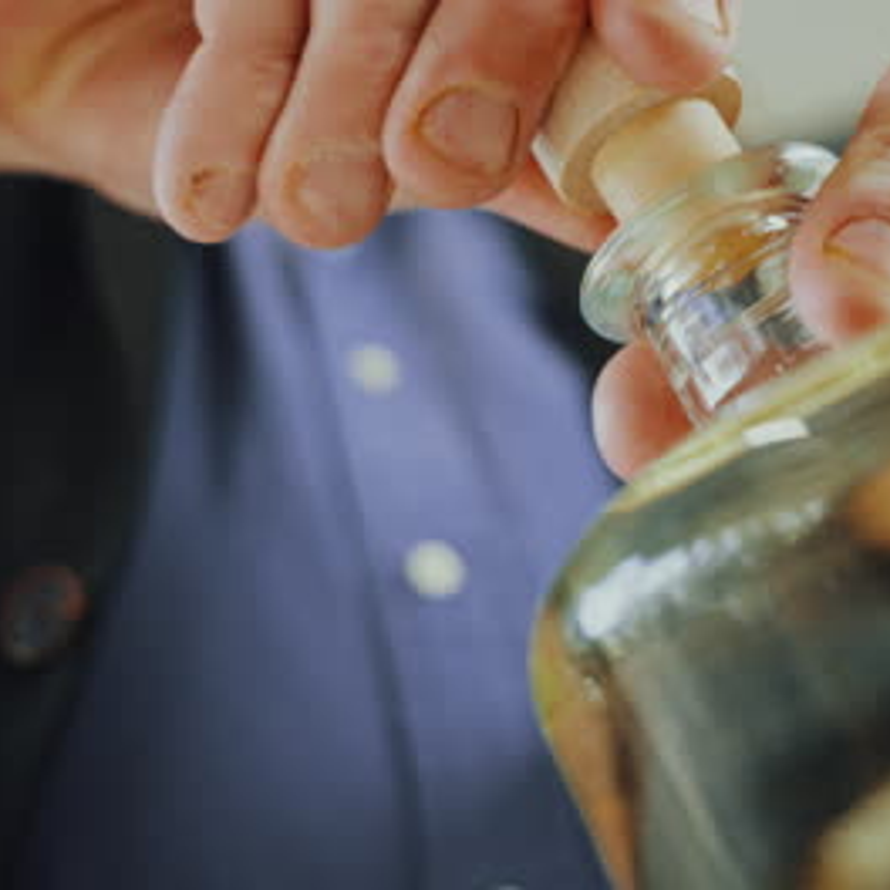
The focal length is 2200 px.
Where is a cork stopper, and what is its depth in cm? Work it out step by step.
Pixel: (632, 136)
Edges: (537, 146), (736, 119)
Size in pixels = sqrt((736 - 537)^2 + (146 - 119)^2) = 201 px
Physical size: about 2.8 cm
Depth = focal length * physical size / size in pixels = 2200 * 2.8 / 201 = 30.6 cm
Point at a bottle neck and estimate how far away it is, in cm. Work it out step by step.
Pixel: (713, 278)
Edges: (669, 379), (777, 146)
Size in pixels = sqrt((777 - 669)^2 + (379 - 146)^2) = 257 px
Physical size: about 3.5 cm
Depth = focal length * physical size / size in pixels = 2200 * 3.5 / 257 = 30.0 cm
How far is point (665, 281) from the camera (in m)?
0.301
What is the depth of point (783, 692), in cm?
26.2
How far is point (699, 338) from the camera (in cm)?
30.2
